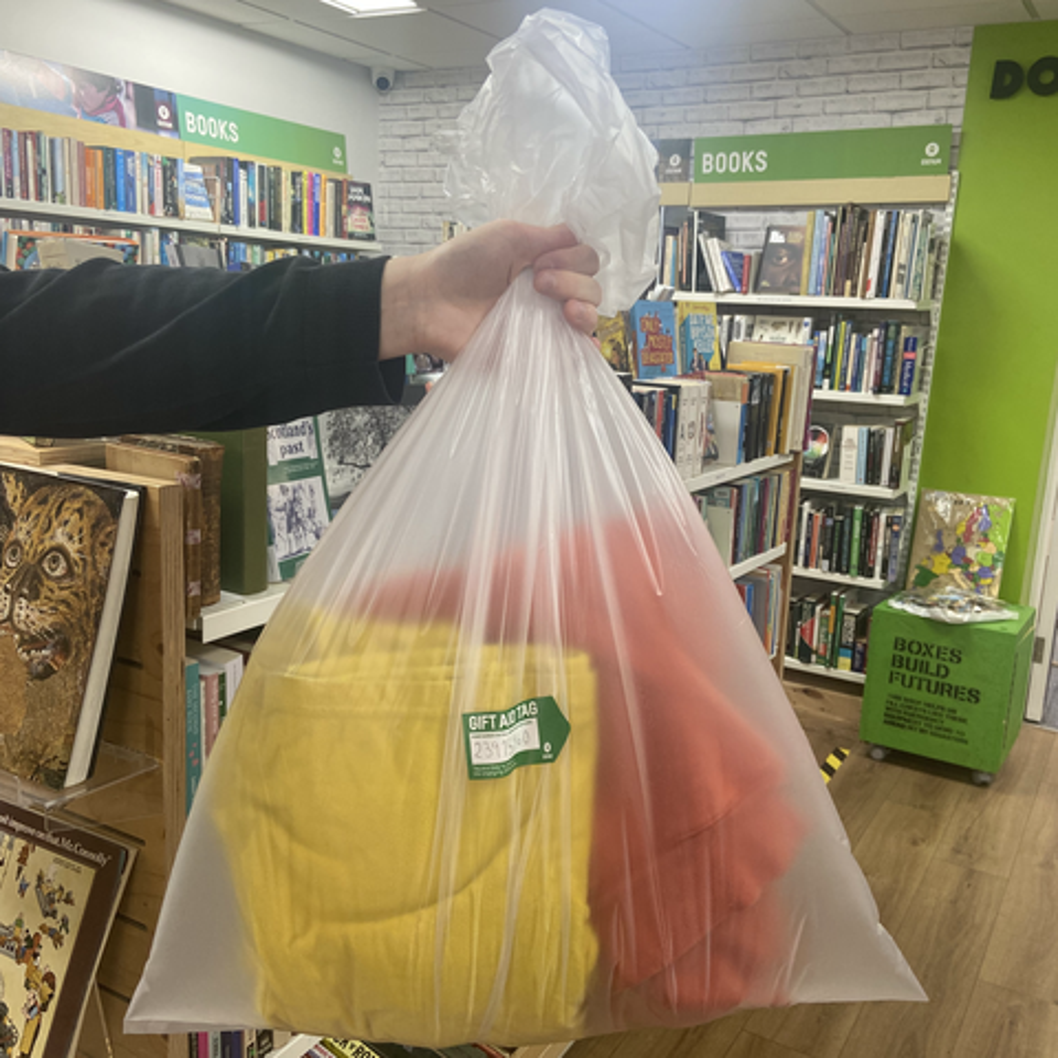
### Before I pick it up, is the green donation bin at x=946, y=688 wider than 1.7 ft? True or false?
false

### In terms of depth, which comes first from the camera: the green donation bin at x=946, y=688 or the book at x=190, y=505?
the book

